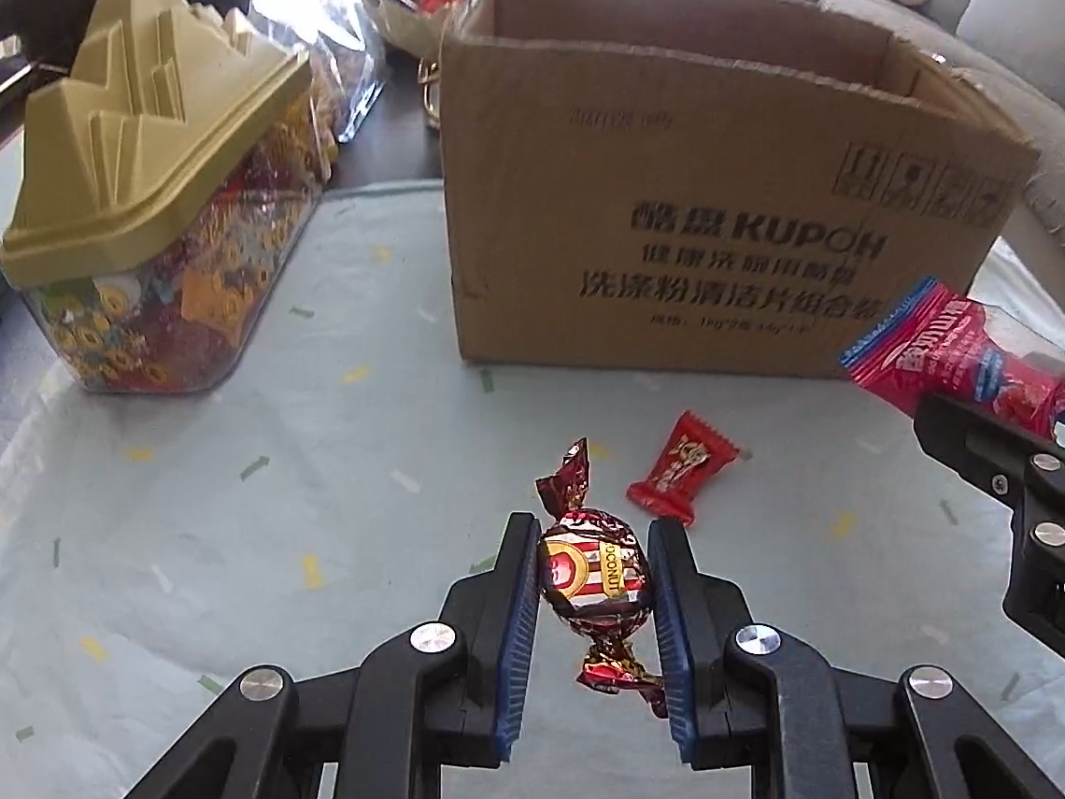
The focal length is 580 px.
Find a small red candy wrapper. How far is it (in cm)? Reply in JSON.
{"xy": [681, 468], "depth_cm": 21.8}
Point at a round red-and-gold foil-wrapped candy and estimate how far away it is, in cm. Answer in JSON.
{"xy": [594, 576], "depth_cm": 10.7}
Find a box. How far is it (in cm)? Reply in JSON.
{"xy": [714, 200], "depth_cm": 19.2}
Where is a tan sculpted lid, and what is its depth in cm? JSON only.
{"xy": [153, 200], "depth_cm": 17.0}
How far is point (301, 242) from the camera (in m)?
0.32
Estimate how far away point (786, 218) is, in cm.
19.7
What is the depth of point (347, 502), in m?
0.21
